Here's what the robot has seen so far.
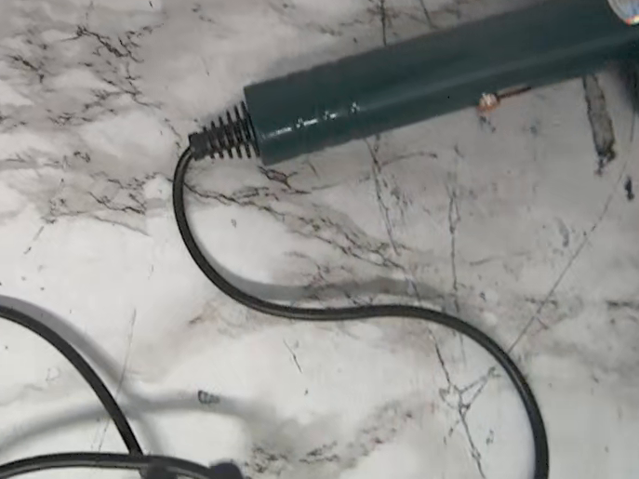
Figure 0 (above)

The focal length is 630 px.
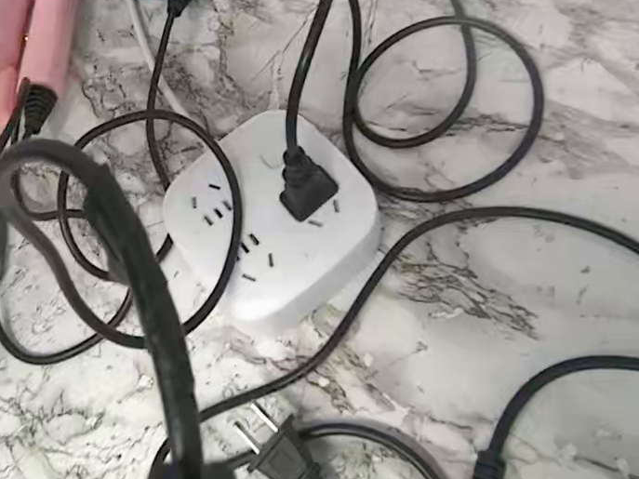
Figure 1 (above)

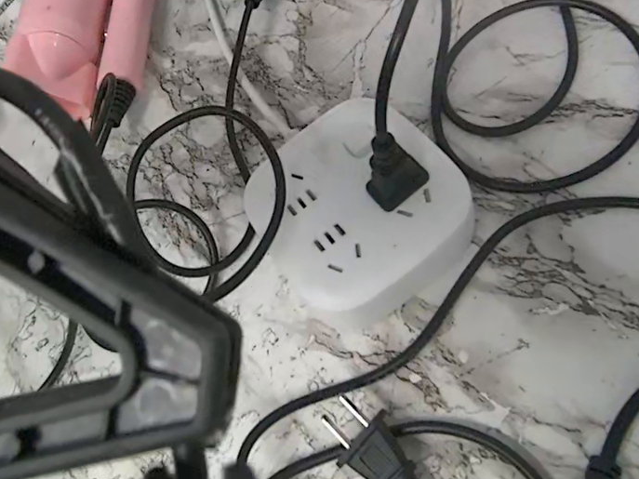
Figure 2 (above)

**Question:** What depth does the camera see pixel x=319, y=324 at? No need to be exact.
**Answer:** 342 mm

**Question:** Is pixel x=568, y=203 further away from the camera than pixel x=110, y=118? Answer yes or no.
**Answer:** No

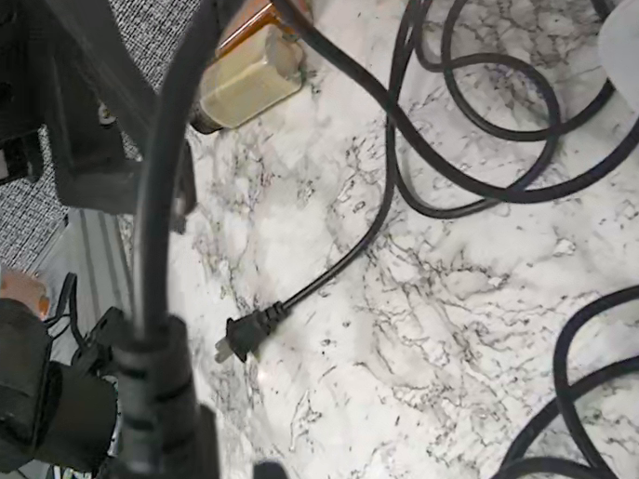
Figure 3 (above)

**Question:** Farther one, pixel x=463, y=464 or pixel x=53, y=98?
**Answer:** Pixel x=463, y=464

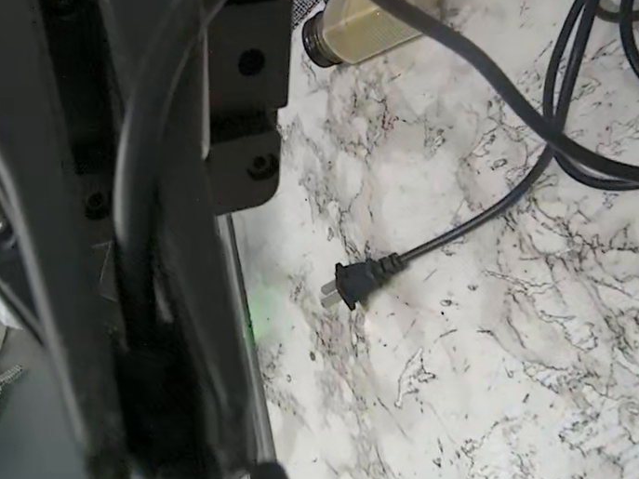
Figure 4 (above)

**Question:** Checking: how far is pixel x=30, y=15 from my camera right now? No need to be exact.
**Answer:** 86 mm

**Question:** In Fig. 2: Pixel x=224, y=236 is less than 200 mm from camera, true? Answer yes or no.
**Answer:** No

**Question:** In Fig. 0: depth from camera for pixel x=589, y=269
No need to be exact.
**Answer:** 296 mm

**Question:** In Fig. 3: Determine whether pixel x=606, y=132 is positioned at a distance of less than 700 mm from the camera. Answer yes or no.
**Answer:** Yes

